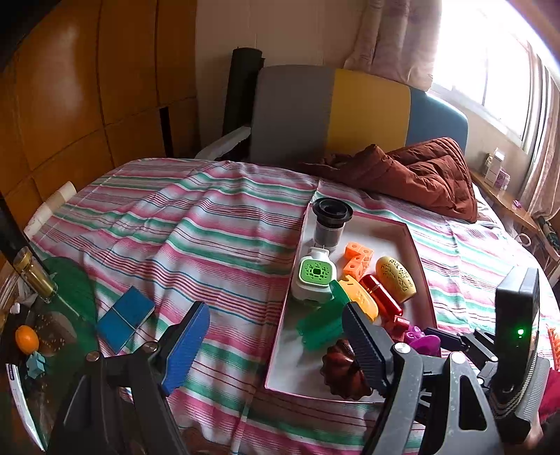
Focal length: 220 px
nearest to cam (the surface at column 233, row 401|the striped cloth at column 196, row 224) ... the surface at column 233, row 401
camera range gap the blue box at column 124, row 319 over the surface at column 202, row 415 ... 6 centimetres
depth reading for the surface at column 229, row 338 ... 22 centimetres
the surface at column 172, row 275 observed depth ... 28 centimetres
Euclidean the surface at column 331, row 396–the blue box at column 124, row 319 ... 26 centimetres
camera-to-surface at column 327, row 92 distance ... 79 centimetres
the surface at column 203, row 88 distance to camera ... 109 centimetres
